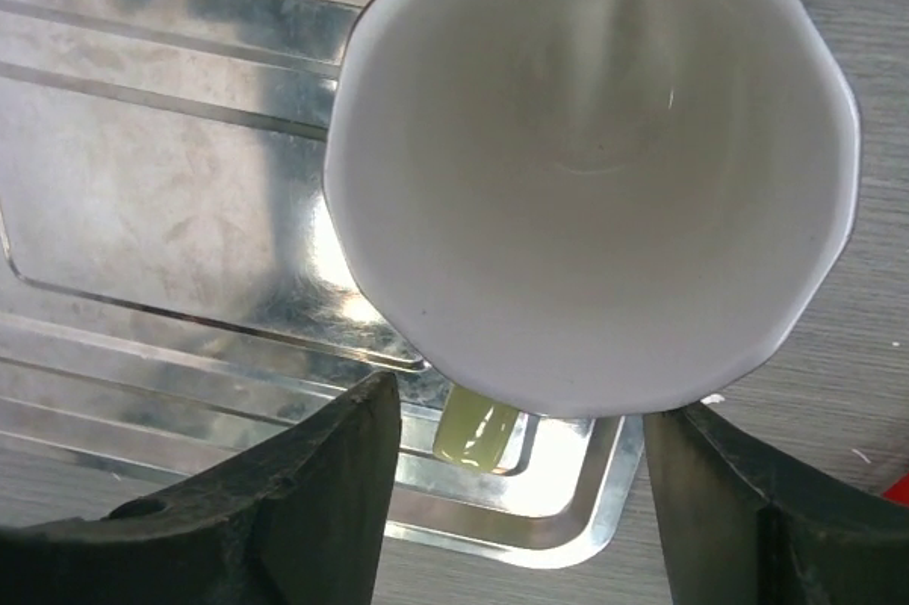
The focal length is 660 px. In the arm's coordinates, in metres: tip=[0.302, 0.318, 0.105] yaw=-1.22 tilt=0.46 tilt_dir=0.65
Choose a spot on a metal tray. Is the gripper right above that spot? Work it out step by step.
Metal tray: at (138, 321)
Spot straight below the gripper: (560, 259)
Error right in the picture ≈ -0.173 m
Error up in the picture ≈ -0.036 m
Picture right, in the arm's axes = (cos(yaw), sin(yaw)) = (cos(-1.22), sin(-1.22)) = (0.344, -0.939)
Picture up, in the arm's axes = (-sin(yaw), cos(yaw)) = (0.939, 0.344)
Move = error right × picture right + error up × picture up = -0.173 × (0.344, -0.939) + (-0.036) × (0.939, 0.344) = (-0.093, 0.150) m
New position = tip + move = (0.302, 0.318) + (-0.093, 0.150) = (0.209, 0.468) m
Distance to move = √((-0.093)² + 0.150²) = 0.176 m
Lined up (within 0.02 m)? 0.176 ≥ 0.02, so no
